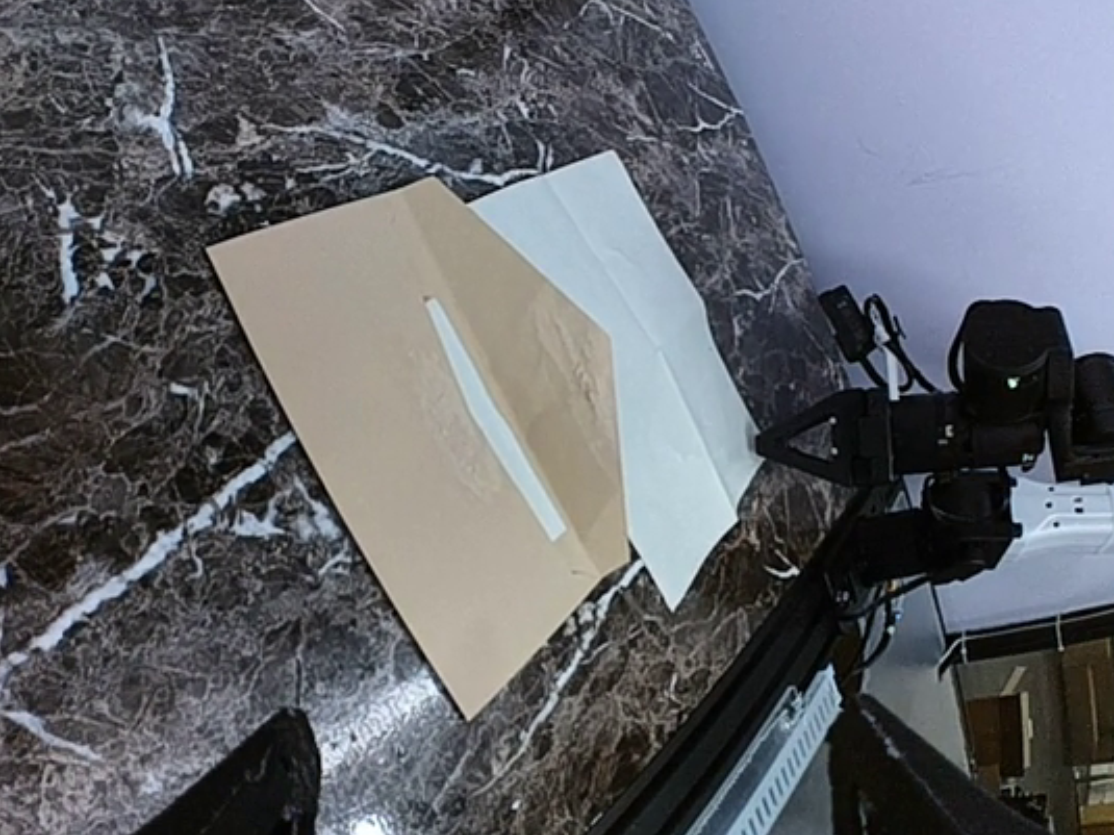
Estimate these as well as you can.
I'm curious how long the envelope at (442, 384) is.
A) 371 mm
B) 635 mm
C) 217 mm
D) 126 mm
C) 217 mm
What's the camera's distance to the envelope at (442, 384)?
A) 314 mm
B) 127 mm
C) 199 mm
A) 314 mm
